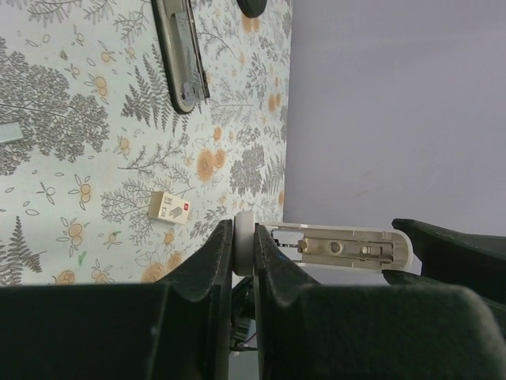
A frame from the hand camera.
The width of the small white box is 3.1 centimeters.
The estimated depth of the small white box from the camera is 35.5 centimeters.
